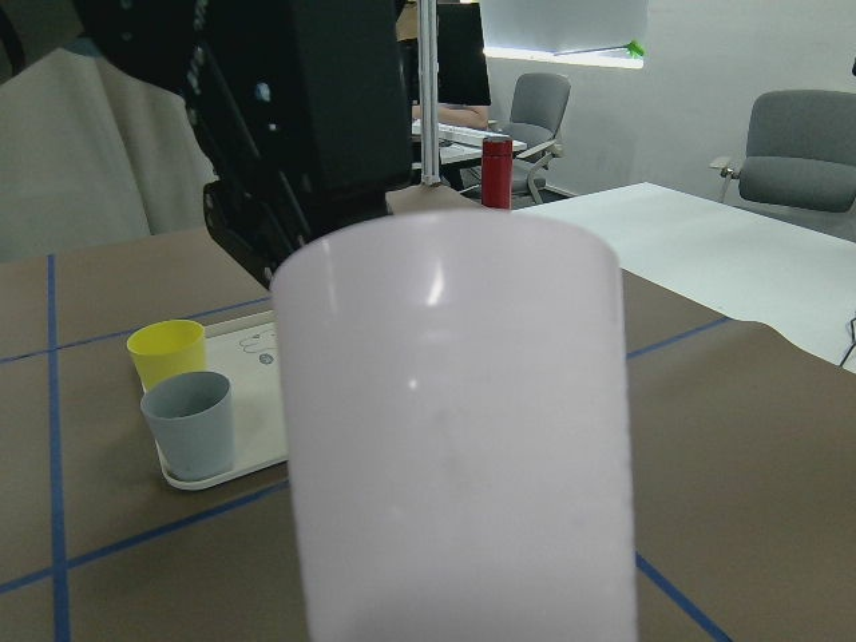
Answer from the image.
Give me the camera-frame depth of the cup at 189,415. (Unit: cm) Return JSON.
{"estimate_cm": 59}
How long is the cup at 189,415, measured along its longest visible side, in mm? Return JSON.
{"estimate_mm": 100}
